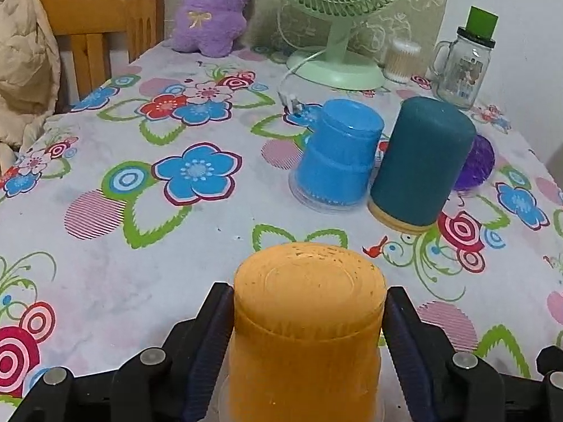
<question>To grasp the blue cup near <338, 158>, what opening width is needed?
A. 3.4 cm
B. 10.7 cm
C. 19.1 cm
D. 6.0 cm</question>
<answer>D. 6.0 cm</answer>
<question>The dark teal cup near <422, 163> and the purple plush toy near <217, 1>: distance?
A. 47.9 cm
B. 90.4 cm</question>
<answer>A. 47.9 cm</answer>
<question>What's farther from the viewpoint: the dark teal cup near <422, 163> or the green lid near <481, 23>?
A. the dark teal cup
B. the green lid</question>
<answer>B. the green lid</answer>
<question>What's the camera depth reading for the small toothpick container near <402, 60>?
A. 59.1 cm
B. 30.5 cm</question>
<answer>A. 59.1 cm</answer>
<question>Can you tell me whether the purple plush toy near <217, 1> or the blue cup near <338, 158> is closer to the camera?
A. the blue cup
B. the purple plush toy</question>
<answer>A. the blue cup</answer>
